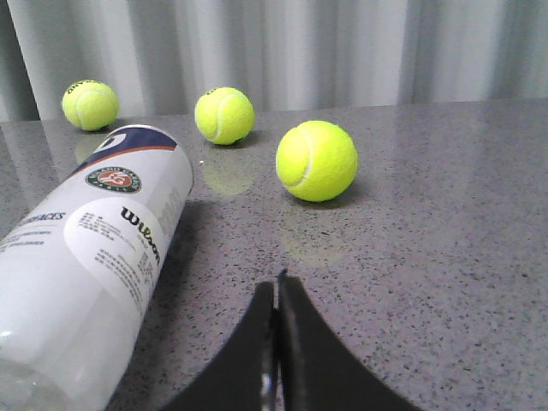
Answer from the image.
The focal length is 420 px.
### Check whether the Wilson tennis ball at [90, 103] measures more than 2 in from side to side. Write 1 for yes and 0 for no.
1

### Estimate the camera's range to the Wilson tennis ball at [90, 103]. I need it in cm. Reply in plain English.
In this image, the depth of the Wilson tennis ball at [90, 103] is roughly 53.8 cm.

